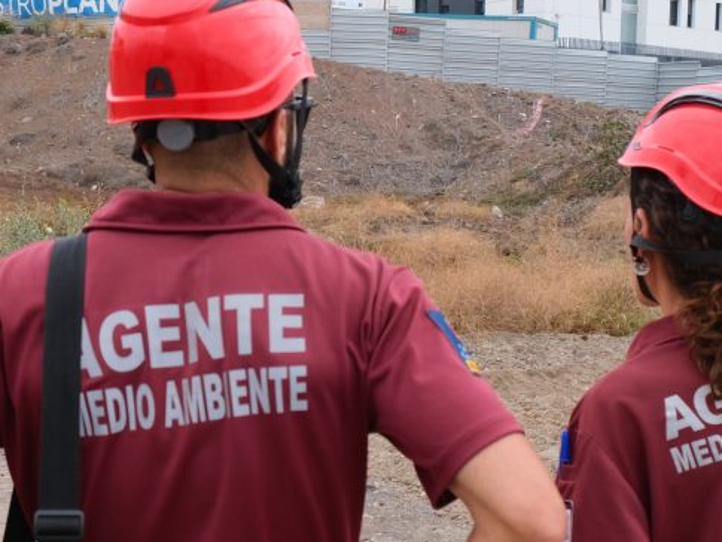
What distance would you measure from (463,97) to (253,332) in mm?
34323

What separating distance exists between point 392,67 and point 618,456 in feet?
122

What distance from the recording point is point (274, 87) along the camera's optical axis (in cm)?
180

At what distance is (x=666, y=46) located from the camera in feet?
186

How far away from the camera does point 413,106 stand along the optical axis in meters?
34.3

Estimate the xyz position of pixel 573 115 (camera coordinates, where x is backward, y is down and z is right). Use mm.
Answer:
(-35334, -4537, 6203)

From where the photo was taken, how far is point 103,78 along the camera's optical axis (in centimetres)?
3322

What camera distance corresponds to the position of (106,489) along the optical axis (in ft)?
5.53

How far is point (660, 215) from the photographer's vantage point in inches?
92.8

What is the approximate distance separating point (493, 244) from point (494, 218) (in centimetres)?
556

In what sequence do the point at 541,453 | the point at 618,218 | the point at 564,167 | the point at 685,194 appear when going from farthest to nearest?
the point at 564,167, the point at 618,218, the point at 541,453, the point at 685,194

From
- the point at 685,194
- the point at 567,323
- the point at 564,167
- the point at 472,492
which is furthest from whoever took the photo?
the point at 564,167

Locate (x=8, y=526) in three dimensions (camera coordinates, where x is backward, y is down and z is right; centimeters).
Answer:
(-178, 38, -52)

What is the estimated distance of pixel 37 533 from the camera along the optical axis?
5.31 feet

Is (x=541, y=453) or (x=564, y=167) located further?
(x=564, y=167)

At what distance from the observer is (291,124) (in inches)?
74.7

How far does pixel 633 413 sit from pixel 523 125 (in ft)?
107

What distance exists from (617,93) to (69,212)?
28.4 metres

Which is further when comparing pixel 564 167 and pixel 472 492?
pixel 564 167

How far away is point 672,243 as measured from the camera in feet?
7.69

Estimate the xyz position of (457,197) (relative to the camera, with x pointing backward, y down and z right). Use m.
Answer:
(-27.08, -1.65, 2.16)

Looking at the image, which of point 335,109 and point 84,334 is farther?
point 335,109

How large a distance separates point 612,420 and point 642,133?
635 mm
